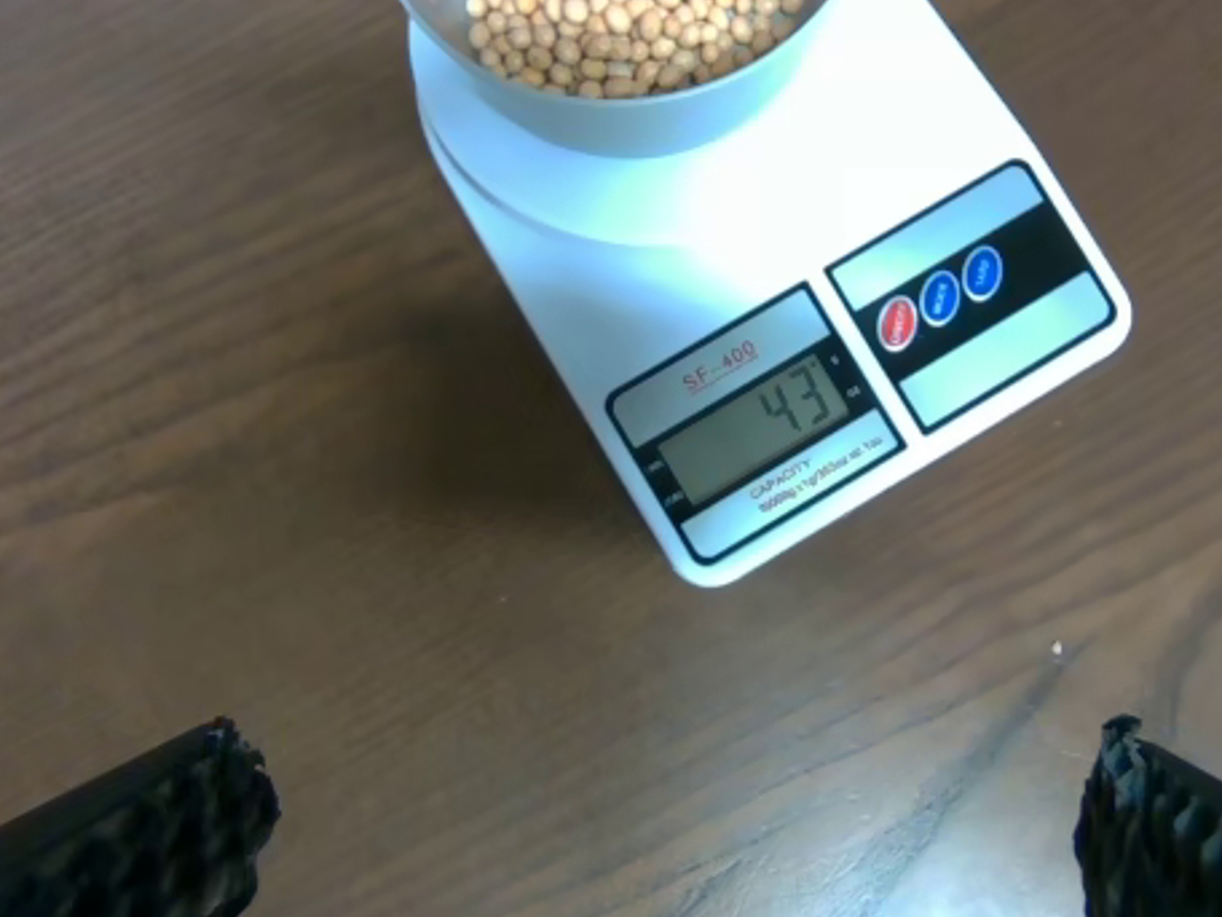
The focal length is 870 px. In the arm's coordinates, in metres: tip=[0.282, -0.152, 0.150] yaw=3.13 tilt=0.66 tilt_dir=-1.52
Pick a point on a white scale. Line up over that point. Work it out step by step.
White scale: at (617, 293)
Going straight down, the gripper lands at: (698, 710)
Gap right in the picture: about -0.023 m
Gap up in the picture: about 0.115 m
Picture right, in the arm's axes = (cos(yaw), sin(yaw)) = (cos(3.13), sin(3.13)) = (-1.000, 0.012)
Picture up, in the arm's axes = (-sin(yaw), cos(yaw)) = (-0.012, -1.000)
Move = gap right * picture right + gap up * picture up = -0.023 * (-1.000, 0.012) + 0.115 * (-0.012, -1.000) = (0.022, -0.115) m
Target = tip + move = (0.282, -0.152) + (0.022, -0.115) = (0.304, -0.267) m
Length of the move = sqrt(0.022^2 + (-0.115)^2) = 0.117 m
Lined up to begin with (within 0.02 m)? 0.117 >= 0.02, so no
